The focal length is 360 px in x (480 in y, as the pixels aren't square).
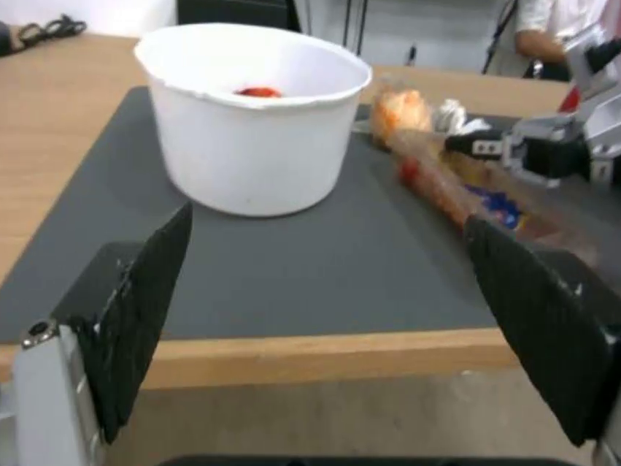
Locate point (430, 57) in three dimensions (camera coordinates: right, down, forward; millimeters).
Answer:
(1022, -1127, 3033)

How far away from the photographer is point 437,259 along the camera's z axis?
33.4 cm

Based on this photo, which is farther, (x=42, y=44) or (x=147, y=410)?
(x=147, y=410)

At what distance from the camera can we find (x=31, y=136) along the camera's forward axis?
40.0 cm

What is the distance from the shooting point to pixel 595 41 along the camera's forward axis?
298 millimetres

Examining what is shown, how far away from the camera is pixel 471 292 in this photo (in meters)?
0.31

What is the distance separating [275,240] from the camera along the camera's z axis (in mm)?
325

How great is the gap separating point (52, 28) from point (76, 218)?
0.58m

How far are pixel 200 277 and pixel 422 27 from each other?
3109 mm

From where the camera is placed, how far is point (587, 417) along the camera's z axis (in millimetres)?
81

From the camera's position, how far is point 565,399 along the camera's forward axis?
0.285 ft

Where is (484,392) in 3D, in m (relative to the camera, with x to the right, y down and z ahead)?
(0.615, 0.424, 1.274)

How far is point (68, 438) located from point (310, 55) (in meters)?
0.42

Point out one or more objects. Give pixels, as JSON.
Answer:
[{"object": "clear plastic tray", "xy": [453, 188]}]

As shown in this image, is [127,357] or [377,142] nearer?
[127,357]

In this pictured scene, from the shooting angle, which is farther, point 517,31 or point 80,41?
point 517,31

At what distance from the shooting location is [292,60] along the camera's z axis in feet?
1.47

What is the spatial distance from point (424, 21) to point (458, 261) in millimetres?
2997
